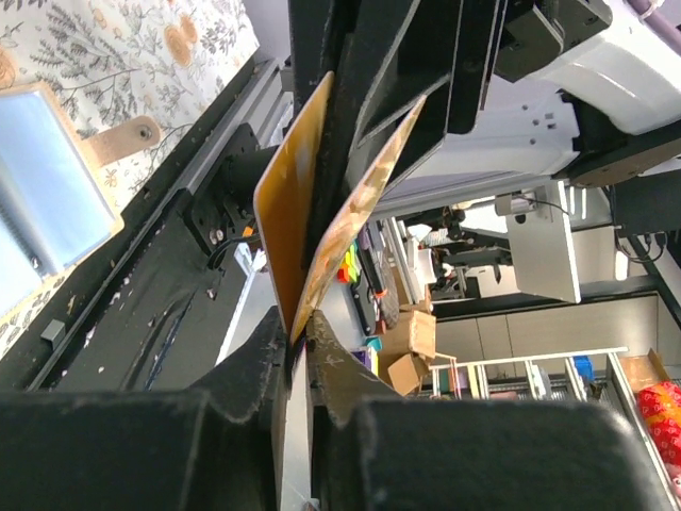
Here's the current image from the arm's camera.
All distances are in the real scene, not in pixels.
How far is the spot at pixel (526,193) from the spot at pixel (37,379)? Answer: 1019 millimetres
How far is the spot at pixel (666,345) from the spot at pixel (568,363)? Answer: 881 millimetres
How far is the spot at pixel (508,318) from the spot at pixel (532,199)? Answer: 4188 millimetres
How far away does the spot at pixel (37,379) sit from the point where this was shot? Answer: 236 millimetres
Could you estimate how far the spot at pixel (526,193) is from the camera? Answer: 1051 millimetres
Depth estimate for the spot at pixel (666,345), please. Answer: 4278 millimetres
Does the spot at pixel (543,259) appear closer to the camera than the spot at pixel (568,363) in this picture? Yes or no? Answer: Yes
